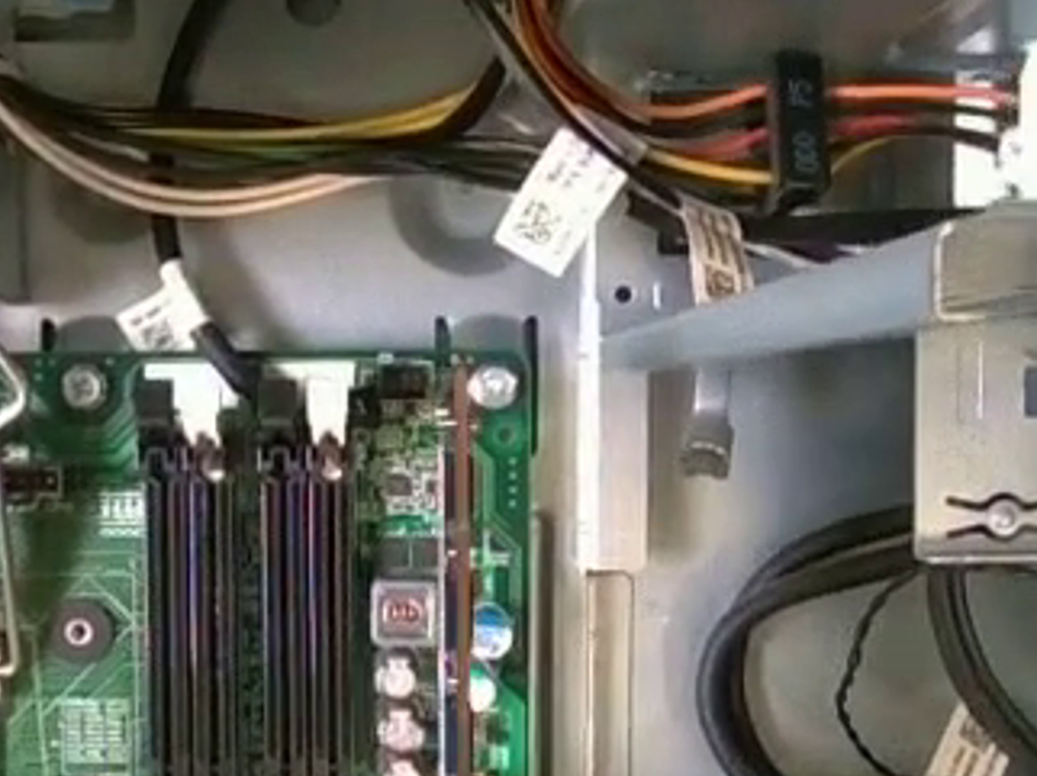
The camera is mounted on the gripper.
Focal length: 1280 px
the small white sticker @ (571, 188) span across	0.013 m
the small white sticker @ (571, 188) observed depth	0.197 m
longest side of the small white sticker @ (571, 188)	0.020 m
